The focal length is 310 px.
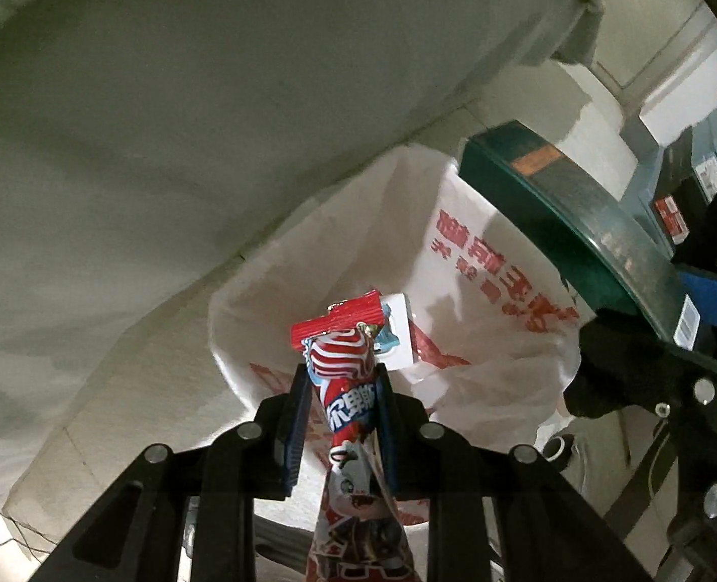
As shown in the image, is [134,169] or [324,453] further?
[324,453]

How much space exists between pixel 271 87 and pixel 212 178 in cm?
5.5

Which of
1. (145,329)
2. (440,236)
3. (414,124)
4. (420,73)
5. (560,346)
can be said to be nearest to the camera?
(420,73)

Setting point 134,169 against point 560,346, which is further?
point 560,346

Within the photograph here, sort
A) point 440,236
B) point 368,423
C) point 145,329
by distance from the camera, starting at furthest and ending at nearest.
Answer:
point 145,329 > point 440,236 > point 368,423

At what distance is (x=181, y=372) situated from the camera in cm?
38.0

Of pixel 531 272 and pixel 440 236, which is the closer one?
pixel 531 272

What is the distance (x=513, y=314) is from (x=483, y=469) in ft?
0.77

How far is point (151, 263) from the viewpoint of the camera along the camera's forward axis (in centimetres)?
15.3

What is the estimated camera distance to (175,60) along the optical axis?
0.07m

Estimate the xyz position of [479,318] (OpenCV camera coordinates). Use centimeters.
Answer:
(13.3, 3.0, 32.0)

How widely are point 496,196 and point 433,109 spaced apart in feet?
0.71

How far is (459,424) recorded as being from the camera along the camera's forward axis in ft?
0.71

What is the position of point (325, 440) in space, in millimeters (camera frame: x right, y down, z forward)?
(-23, 110, 208)

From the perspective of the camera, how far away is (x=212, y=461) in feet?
0.20

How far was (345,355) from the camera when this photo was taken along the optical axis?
10.6 cm

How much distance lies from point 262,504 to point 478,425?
13.65 inches

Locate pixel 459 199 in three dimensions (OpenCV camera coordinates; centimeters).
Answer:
(8.1, -7.3, 23.1)

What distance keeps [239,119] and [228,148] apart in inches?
0.68

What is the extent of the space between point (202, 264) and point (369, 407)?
0.558 ft

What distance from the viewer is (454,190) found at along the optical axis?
0.745 ft

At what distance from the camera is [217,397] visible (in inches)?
14.97

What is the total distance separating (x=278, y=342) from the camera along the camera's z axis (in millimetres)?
276
